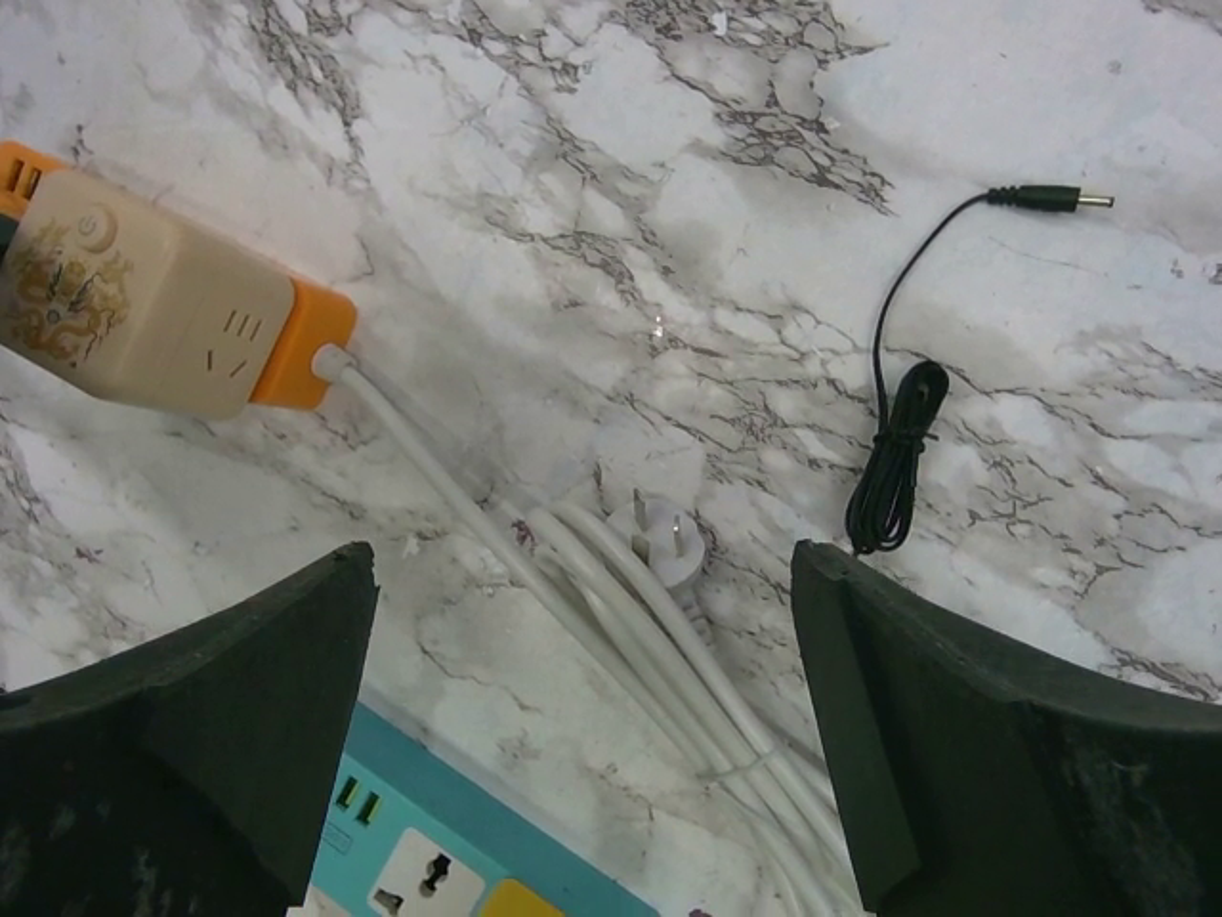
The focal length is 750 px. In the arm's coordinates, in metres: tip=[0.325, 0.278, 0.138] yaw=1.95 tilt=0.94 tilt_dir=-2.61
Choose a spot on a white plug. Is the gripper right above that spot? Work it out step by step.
White plug: at (663, 535)
Going straight down, the gripper lands at: (659, 539)
Offset right in the picture ≈ 0.002 m
Offset up in the picture ≈ 0.001 m
Picture right, in the arm's axes = (cos(yaw), sin(yaw)) = (cos(1.95), sin(1.95)) = (-0.370, 0.929)
Picture up, in the arm's axes = (-sin(yaw), cos(yaw)) = (-0.929, -0.370)
Move = offset right * picture right + offset up * picture up = 0.002 * (-0.370, 0.929) + 0.001 * (-0.929, -0.370) = (-0.002, 0.001) m
New position = tip + move = (0.325, 0.278) + (-0.002, 0.001) = (0.323, 0.279) m
Length of the move = sqrt((-0.002)^2 + 0.001^2) = 0.002 m
Lined up (within 0.02 m)? 0.002 < 0.02, so yes
